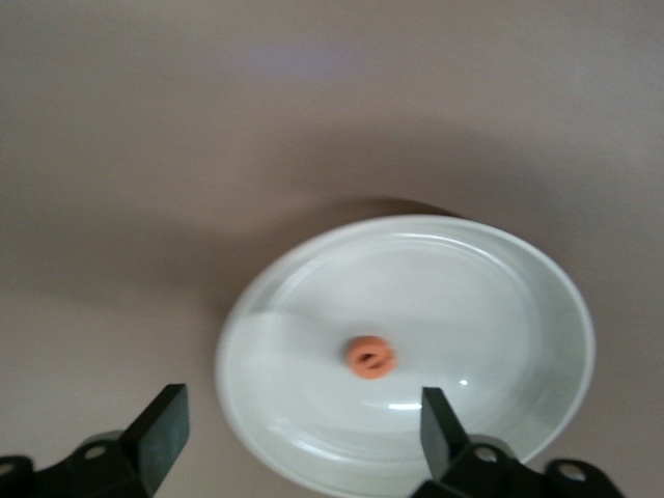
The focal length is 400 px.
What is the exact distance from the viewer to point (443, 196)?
0.643 feet

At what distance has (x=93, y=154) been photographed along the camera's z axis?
0.615ft

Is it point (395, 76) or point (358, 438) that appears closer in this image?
point (395, 76)

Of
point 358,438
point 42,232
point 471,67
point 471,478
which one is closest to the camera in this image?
point 471,478

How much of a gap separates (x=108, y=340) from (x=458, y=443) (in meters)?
0.207

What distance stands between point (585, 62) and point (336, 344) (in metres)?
0.181

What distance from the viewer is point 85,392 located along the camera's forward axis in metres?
0.252

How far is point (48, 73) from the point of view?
6.79 inches

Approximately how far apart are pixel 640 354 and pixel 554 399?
62 millimetres

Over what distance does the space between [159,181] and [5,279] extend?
109 mm

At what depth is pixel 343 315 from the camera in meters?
0.220

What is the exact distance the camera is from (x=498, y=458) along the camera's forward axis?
10.2 centimetres

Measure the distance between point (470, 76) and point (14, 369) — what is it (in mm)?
303

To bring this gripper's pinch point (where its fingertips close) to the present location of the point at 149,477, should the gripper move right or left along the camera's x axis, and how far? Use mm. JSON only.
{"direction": "left", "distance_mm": 44}

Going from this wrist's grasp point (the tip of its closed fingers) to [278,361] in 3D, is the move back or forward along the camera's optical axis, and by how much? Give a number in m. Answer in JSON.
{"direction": "forward", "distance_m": 0.067}

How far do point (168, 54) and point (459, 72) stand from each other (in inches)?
4.90

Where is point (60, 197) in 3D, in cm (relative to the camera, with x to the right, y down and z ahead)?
(-13.5, -2.6, 19.6)

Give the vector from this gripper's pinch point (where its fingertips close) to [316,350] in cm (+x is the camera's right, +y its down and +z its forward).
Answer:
(0.1, -0.3, 6.6)

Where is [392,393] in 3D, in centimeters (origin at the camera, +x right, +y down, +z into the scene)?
(3.6, 8.8, 24.5)

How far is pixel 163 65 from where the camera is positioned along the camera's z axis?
171 mm

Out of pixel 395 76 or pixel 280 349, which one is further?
pixel 280 349

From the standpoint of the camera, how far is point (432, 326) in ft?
0.733

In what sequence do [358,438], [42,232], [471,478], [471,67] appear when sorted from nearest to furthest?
[471,478] → [471,67] → [42,232] → [358,438]

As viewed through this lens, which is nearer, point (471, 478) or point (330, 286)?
point (471, 478)

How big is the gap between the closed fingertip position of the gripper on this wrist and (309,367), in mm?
72

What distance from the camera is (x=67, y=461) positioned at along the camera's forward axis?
10.3cm

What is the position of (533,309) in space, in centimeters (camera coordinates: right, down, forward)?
(10.6, 3.1, 21.2)
